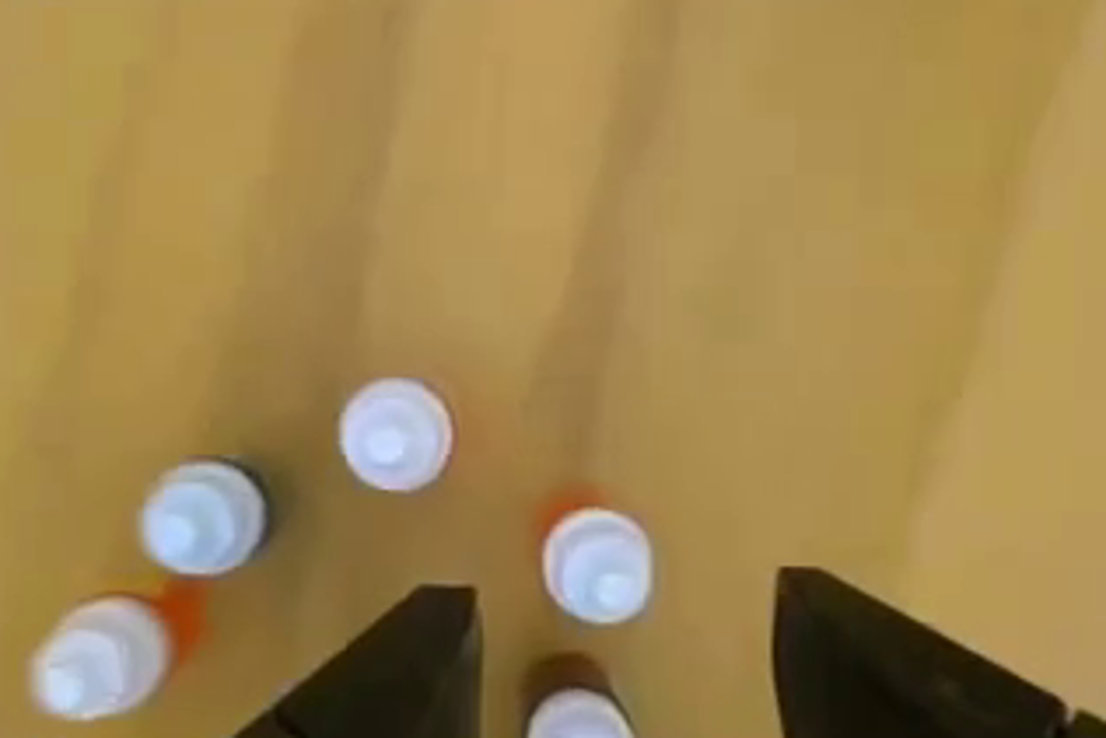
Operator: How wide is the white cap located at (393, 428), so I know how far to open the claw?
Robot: 0.7 in
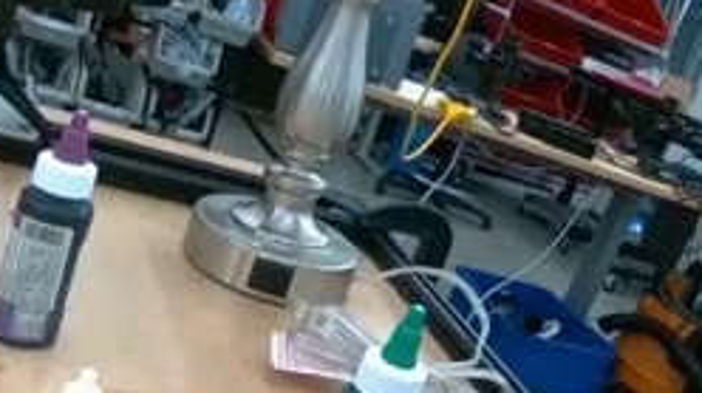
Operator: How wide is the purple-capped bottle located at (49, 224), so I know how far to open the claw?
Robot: 1.3 in
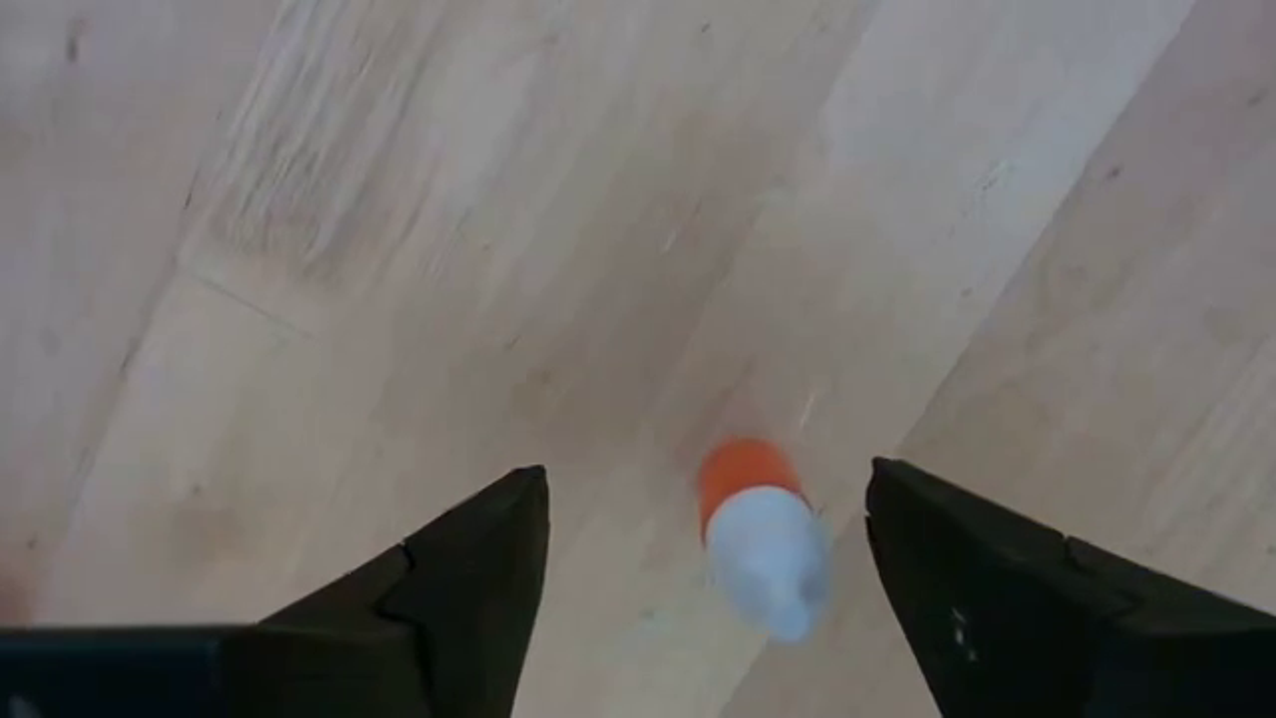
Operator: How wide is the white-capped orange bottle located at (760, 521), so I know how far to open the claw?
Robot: 0.7 in
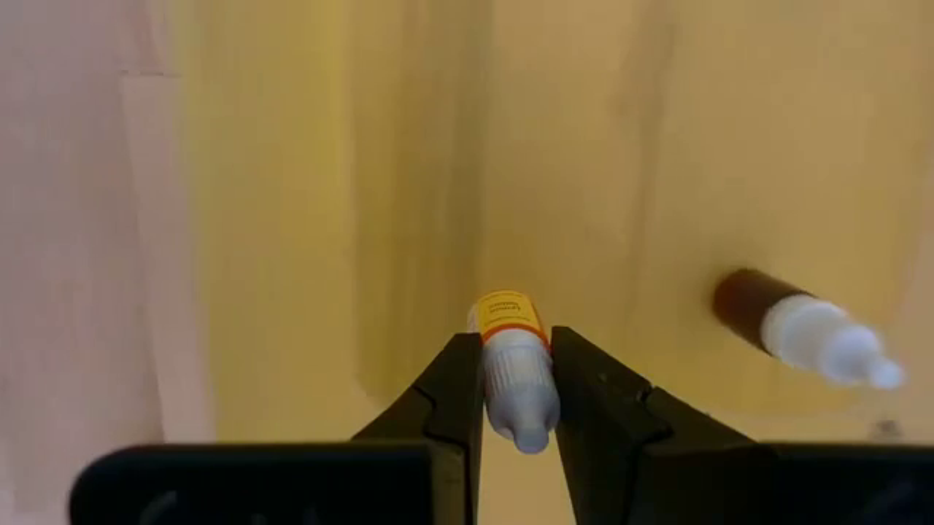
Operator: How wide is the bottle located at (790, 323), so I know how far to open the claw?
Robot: 0.6 in
